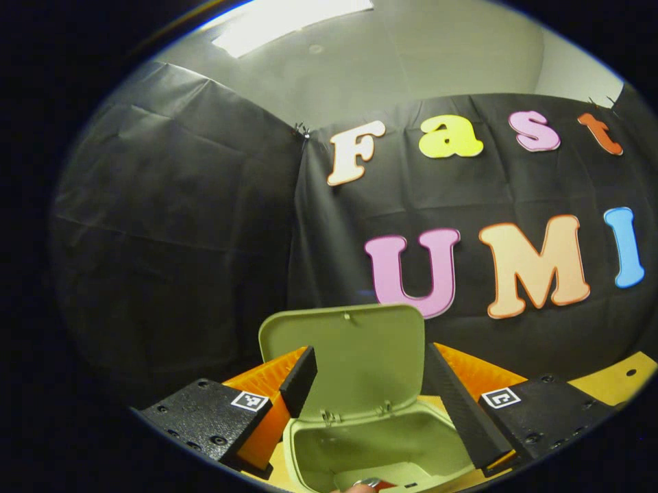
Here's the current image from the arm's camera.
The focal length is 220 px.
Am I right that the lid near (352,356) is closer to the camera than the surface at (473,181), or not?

yes

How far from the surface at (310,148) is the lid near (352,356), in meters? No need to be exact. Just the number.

0.98

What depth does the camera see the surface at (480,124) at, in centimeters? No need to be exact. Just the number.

50

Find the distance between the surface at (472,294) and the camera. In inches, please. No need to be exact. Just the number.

19

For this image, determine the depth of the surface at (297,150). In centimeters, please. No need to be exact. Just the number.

91

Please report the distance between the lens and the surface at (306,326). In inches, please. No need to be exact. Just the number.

8

